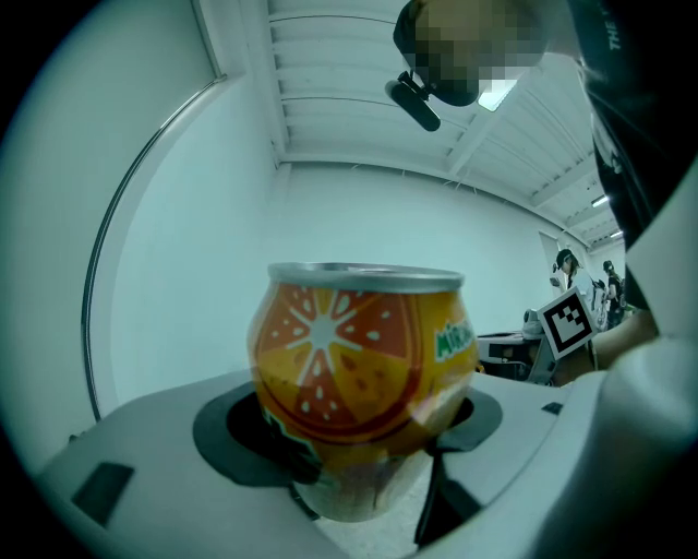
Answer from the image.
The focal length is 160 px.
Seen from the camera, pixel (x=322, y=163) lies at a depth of 5.3 ft.
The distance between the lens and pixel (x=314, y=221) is 4.9 ft.
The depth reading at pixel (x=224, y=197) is 2.6 ft.
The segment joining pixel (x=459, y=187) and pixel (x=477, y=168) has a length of 1.2 ft.
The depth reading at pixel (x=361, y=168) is 5.4 ft.
